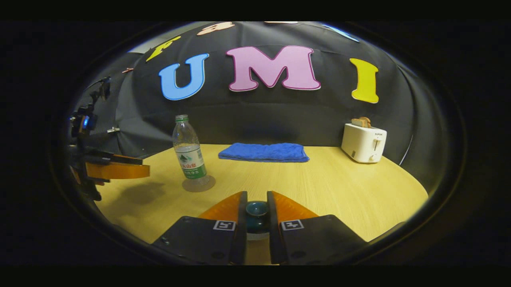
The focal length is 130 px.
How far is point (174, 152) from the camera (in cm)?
60.7
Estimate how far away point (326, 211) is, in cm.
20.6
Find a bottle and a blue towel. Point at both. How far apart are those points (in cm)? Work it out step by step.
Bottle: pixel (197, 182), depth ≈ 31.5 cm
Blue towel: pixel (281, 152), depth ≈ 51.4 cm
Gap across the image ≈ 27.8 cm
Depth gap = 51.4 - 31.5 = 19.9 cm
Total distance = √(gap across the image² + depth gap²) = √(27.8² + 19.9²) = 34.2 cm
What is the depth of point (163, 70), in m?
0.497
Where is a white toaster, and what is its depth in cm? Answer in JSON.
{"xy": [362, 146], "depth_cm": 35.6}
